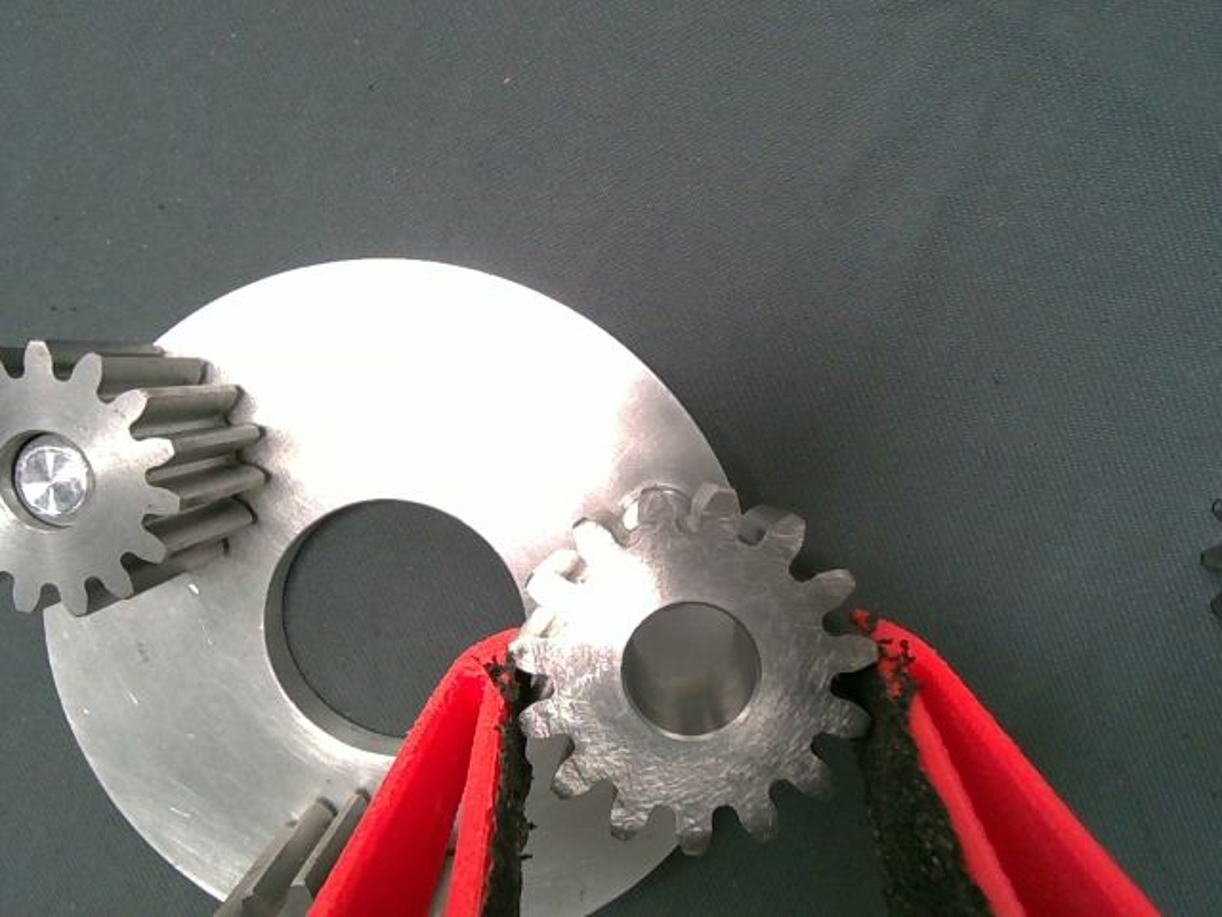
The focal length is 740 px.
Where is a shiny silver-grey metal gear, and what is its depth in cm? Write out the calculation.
Location: (676, 549)
Edge pixels: (610, 783), (794, 515)
Size in the image = √((794 - 610)² + (783 - 515)²) = 325 px
Actual size ≈ 3.6 cm
Depth = focal length · actual size / size in the image = 740 · 3.6 / 325 = 8.2 cm
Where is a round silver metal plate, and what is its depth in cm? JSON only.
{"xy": [520, 421], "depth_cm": 13.5}
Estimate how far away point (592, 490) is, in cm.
13.7
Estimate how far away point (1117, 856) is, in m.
0.148
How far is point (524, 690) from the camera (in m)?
0.083
